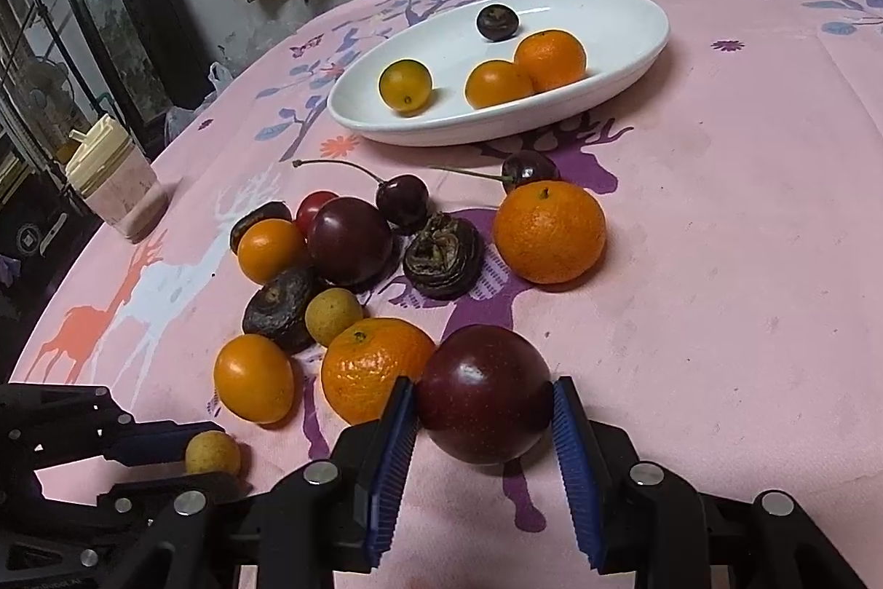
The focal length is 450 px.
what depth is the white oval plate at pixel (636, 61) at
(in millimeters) 213 millimeters
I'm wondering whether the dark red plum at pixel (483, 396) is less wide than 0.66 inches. nope
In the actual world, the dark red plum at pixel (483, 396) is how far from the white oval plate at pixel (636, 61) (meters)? 0.198 meters
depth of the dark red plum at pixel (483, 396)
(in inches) 4.2 inches
